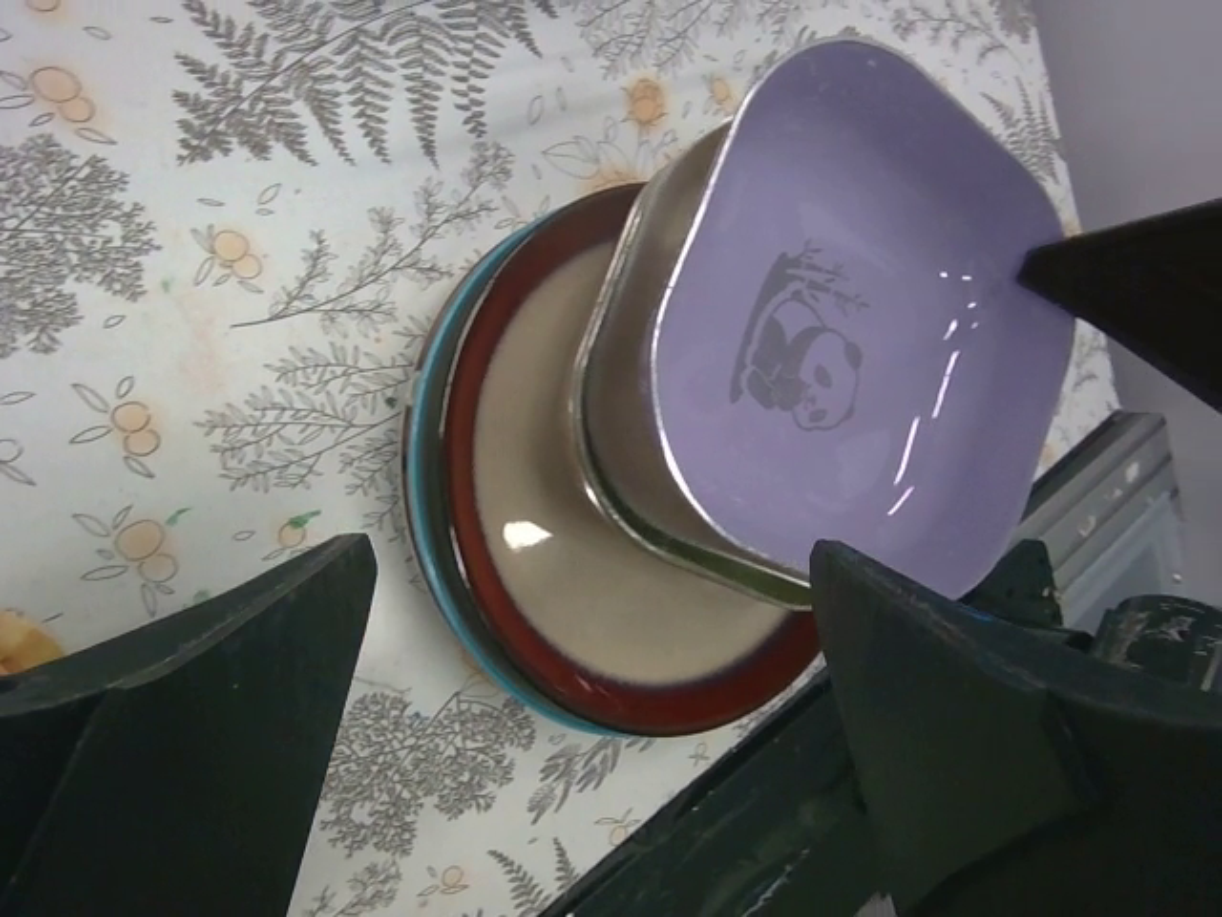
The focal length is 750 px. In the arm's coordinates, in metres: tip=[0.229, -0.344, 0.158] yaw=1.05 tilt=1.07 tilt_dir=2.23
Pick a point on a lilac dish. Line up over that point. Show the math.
Lilac dish: pixel (850, 386)
Where the gripper would land: (402, 540)
Offset right in the image ≈ 0.124 m
Offset up in the image ≈ 0.051 m
Image right, in the arm's axes = (cos(yaw), sin(yaw)) = (cos(1.05), sin(1.05)) = (0.498, 0.867)
Image up, in the arm's axes = (-sin(yaw), cos(yaw)) = (-0.867, 0.498)
Move = offset right * image right + offset up * image up = 0.124 * (0.498, 0.867) + 0.051 * (-0.867, 0.498) = (0.018, 0.133) m
New position = tip + move = (0.229, -0.344) + (0.018, 0.133) = (0.247, -0.211) m
Distance to move = sqrt(0.018^2 + 0.133^2) = 0.134 m
Already lined up (within 0.02 m)? 0.134 >= 0.02, so no
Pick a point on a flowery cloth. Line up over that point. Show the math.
Flowery cloth: pixel (252, 190)
Where the gripper would land: (402, 540)
Offset right in the image ≈ -0.043 m
Offset up in the image ≈ 0.111 m
Image right, in the arm's axes = (cos(yaw), sin(yaw)) = (cos(1.05), sin(1.05)) = (0.498, 0.867)
Image up, in the arm's axes = (-sin(yaw), cos(yaw)) = (-0.867, 0.498)
Move = offset right * image right + offset up * image up = -0.043 * (0.498, 0.867) + 0.111 * (-0.867, 0.498) = (-0.118, 0.018) m
New position = tip + move = (0.229, -0.344) + (-0.118, 0.018) = (0.111, -0.326) m
Distance to move = sqrt((-0.118)^2 + 0.018^2) = 0.119 m
Already lined up (within 0.02 m)? 0.119 >= 0.02, so no
